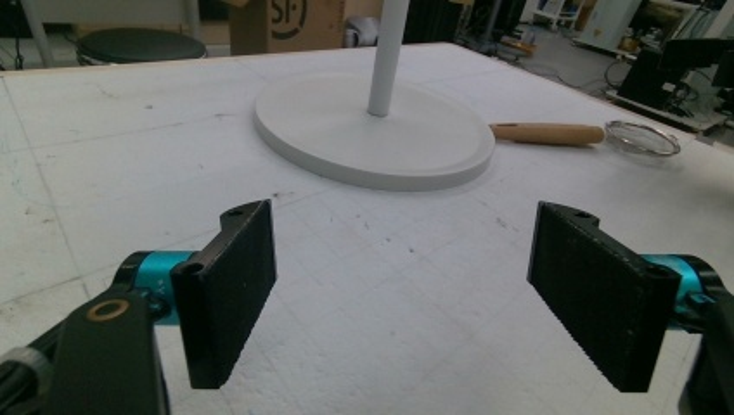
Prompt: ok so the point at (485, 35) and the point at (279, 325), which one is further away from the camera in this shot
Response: The point at (485, 35).

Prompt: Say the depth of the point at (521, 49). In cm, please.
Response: Around 332.6 centimeters.

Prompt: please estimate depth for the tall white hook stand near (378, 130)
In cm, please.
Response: Around 31.8 centimeters.

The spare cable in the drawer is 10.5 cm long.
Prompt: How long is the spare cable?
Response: The spare cable is 10.5 cm long.

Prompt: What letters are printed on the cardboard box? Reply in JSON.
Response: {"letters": "SF"}

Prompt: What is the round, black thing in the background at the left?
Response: A stool seat

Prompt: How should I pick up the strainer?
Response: Grip its wooden handle

